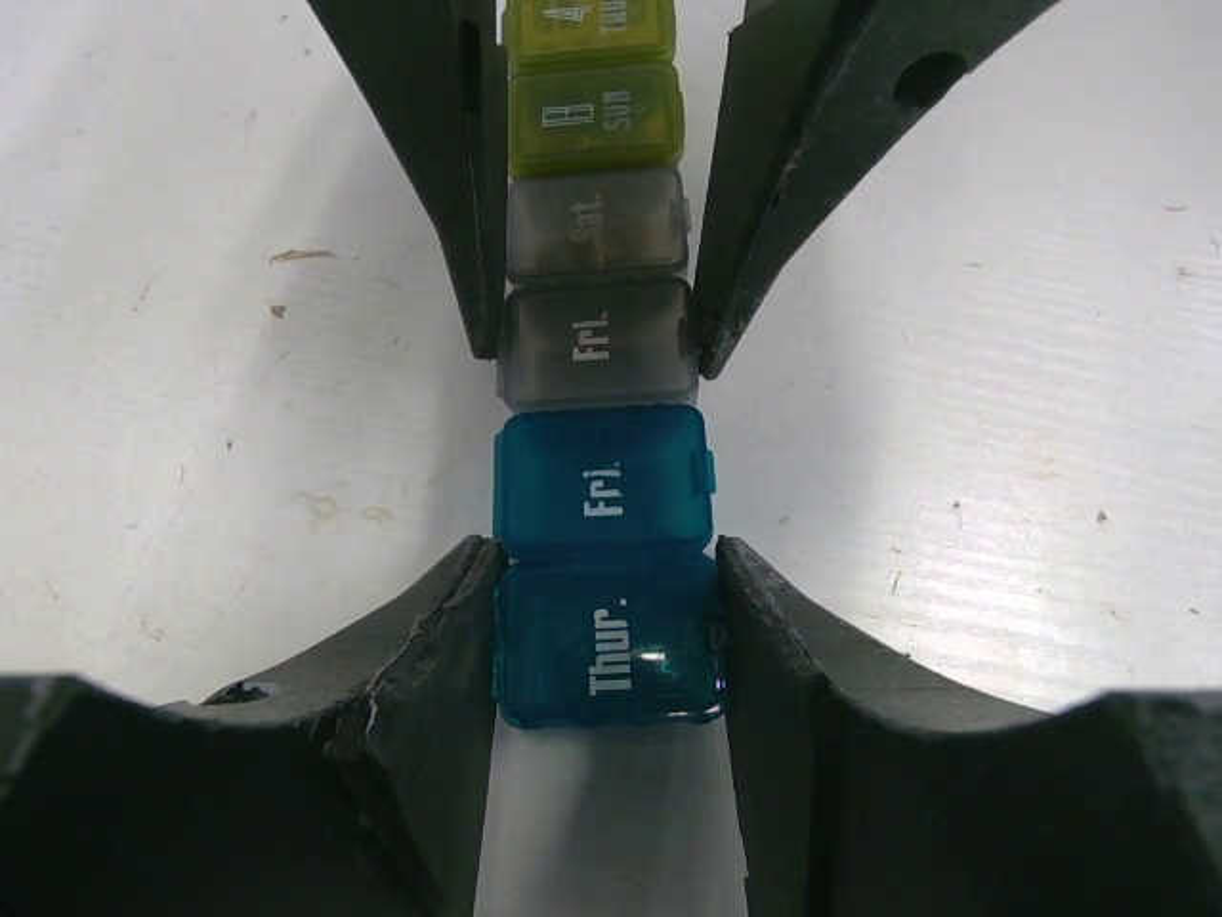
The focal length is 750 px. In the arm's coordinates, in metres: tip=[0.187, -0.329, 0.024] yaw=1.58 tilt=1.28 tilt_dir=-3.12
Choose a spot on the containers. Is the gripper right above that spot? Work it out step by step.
Containers: pixel (602, 344)
Spot straight below the gripper: (612, 556)
Error right in the image ~ -0.001 m
Error up in the image ~ 0.035 m
Image right, in the arm's axes = (cos(yaw), sin(yaw)) = (cos(1.58), sin(1.58)) = (-0.009, 1.000)
Image up, in the arm's axes = (-sin(yaw), cos(yaw)) = (-1.000, -0.009)
Move = error right * image right + error up * image up = -0.001 * (-0.009, 1.000) + 0.035 * (-1.000, -0.009) = (-0.035, -0.001) m
Goal = tip + move = (0.187, -0.329) + (-0.035, -0.001) = (0.152, -0.330) m
Distance to move = sqrt((-0.035)**2 + (-0.001)**2) = 0.035 m
Lined up (within 0.02 m)? 0.035 >= 0.02, so no
